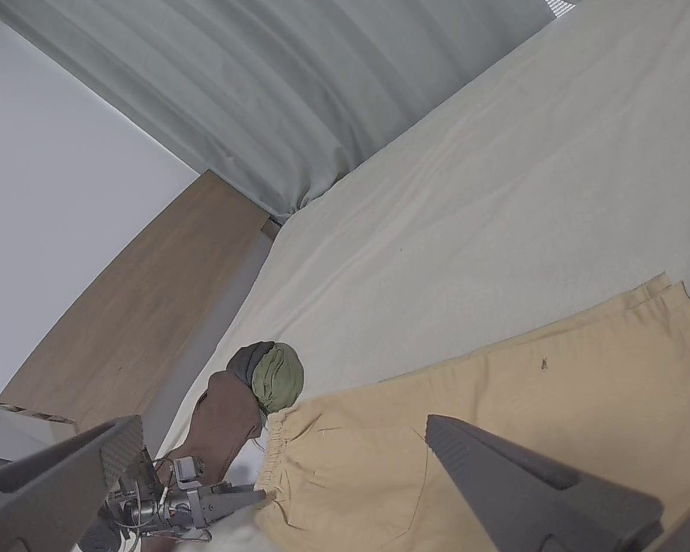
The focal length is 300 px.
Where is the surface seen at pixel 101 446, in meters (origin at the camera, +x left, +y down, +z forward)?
(0.061, 0.046, 0.057)

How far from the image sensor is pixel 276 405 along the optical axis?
506 mm

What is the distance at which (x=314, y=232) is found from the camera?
1.034 meters

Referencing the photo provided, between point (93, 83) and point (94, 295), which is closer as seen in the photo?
point (94, 295)

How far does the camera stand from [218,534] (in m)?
0.364

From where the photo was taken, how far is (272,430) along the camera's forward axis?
1.266ft

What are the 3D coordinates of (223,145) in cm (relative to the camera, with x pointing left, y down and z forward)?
(54.7, -60.8, 126.6)

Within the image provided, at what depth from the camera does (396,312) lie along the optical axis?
1.537ft

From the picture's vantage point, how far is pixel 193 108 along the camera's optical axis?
1124 mm

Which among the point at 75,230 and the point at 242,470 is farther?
the point at 75,230

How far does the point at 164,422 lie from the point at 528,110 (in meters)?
1.256

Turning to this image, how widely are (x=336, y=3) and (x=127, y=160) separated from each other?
3.585 feet

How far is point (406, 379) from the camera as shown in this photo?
0.312 metres

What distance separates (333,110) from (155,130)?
0.866 m

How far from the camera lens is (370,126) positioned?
1.116 metres

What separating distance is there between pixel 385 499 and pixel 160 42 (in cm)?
156.5

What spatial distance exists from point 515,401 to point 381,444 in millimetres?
143

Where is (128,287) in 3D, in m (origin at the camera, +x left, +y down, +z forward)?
(0.744, 0.045, 0.885)

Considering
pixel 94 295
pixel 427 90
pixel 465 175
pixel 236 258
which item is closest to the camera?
pixel 465 175

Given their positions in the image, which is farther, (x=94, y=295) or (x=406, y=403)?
(x=94, y=295)

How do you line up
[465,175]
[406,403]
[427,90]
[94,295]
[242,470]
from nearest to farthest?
[406,403]
[242,470]
[465,175]
[94,295]
[427,90]

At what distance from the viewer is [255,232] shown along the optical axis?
1.379m

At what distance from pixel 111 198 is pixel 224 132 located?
1.901 ft
